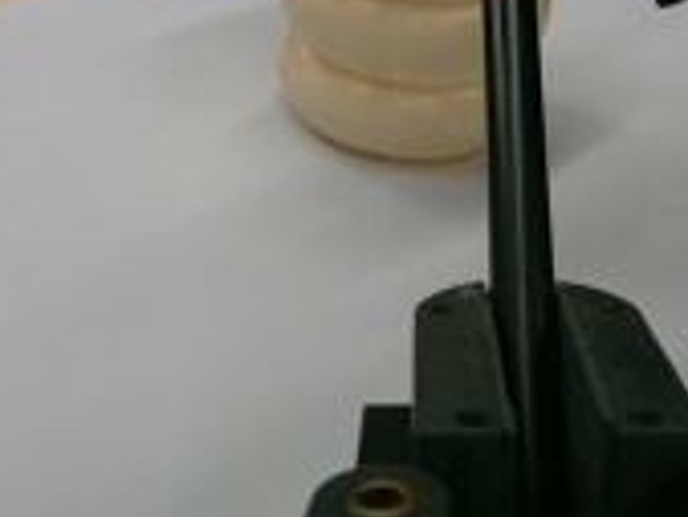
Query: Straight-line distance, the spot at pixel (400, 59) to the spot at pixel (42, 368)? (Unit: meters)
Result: My estimate is 0.153 meters.
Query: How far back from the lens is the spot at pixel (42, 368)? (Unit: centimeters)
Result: 25.7 centimeters.
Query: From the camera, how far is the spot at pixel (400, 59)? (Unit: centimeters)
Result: Roughly 30.9 centimeters.
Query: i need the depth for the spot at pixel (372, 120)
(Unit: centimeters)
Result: It's about 32.9 centimeters away.
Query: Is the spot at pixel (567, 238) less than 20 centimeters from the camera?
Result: No.
